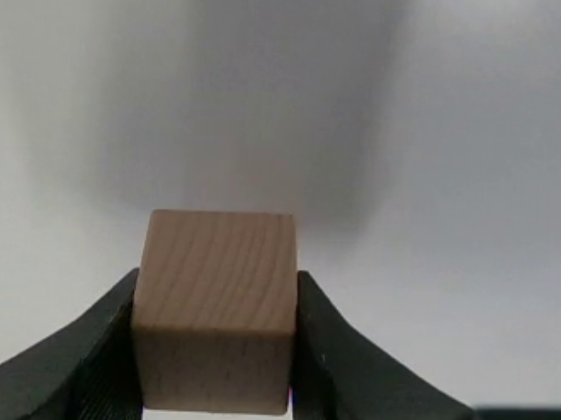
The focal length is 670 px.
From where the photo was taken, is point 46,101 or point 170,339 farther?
point 46,101

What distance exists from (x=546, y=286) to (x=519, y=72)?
0.062 m

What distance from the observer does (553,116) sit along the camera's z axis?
141 mm

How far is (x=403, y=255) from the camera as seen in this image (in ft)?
0.558

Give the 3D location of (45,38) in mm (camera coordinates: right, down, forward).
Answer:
(-52, -38, 142)

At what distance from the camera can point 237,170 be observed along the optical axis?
0.159m

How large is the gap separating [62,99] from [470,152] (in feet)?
0.306

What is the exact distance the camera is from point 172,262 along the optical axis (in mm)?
127

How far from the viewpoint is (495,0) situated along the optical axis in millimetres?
127

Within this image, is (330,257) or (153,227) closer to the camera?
(153,227)

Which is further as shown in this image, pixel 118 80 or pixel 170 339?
pixel 118 80

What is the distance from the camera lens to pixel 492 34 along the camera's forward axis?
131mm

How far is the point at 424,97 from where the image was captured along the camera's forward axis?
14.2 cm

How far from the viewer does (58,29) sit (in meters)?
0.141

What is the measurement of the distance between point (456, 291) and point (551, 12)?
76mm

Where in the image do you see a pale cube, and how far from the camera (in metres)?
[215, 286], 0.123 metres

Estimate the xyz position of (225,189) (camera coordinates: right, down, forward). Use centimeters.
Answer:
(-1.4, -0.5, 16.3)

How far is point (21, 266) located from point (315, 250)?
3.41 inches
